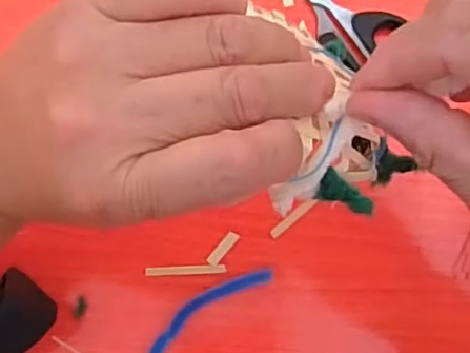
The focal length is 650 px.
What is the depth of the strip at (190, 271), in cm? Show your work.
Edge pixels: (144, 272), (226, 269)
Real span ≈ 4.2 cm
Span in pixels = √((226 − 144)² + (272 − 269)²) = 82 px
Distance from the camera = focal length × real span ÷ span in pixels = 650 × 4.2 ÷ 82 = 33.3 cm
